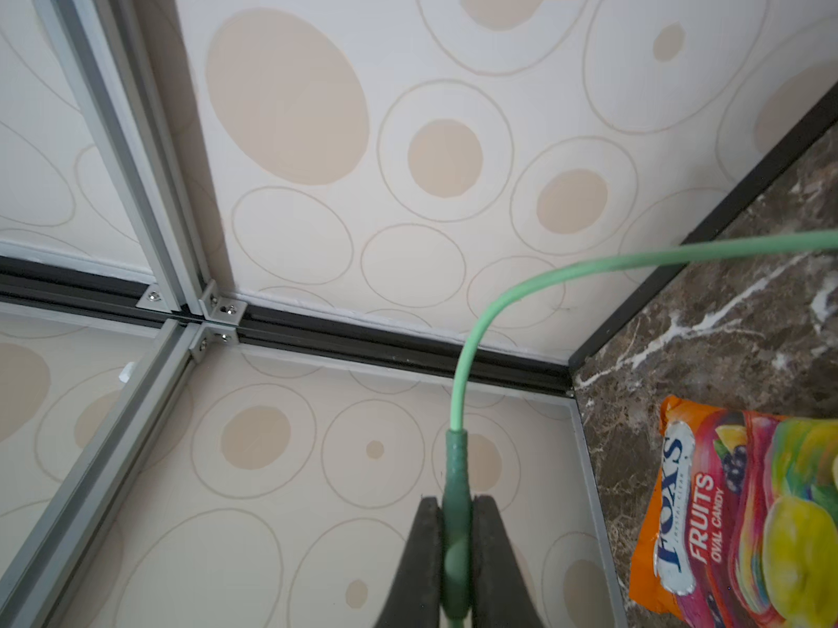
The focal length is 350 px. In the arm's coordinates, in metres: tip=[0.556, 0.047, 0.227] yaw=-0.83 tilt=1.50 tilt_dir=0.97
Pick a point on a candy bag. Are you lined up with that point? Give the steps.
Candy bag: at (801, 526)
Where the gripper would land if it went straight down: right of the image
Gap right in the image ≈ -0.021 m
Gap up in the image ≈ 0.023 m
Image right, in the arm's axes = (cos(yaw), sin(yaw)) = (cos(-0.83), sin(-0.83)) = (0.675, -0.738)
Image up, in the arm's axes = (-sin(yaw), cos(yaw)) = (0.738, 0.675)
Move = gap right × image right + gap up × image up = -0.021 × (0.675, -0.738) + 0.023 × (0.738, 0.675) = (0.003, 0.031) m
New position = tip + move = (0.556, 0.047) + (0.003, 0.031) = (0.559, 0.078) m
Distance to move = √(0.003² + 0.031²) = 0.031 m
Lined up (within 0.02 m)? 0.031 ≥ 0.02, so no
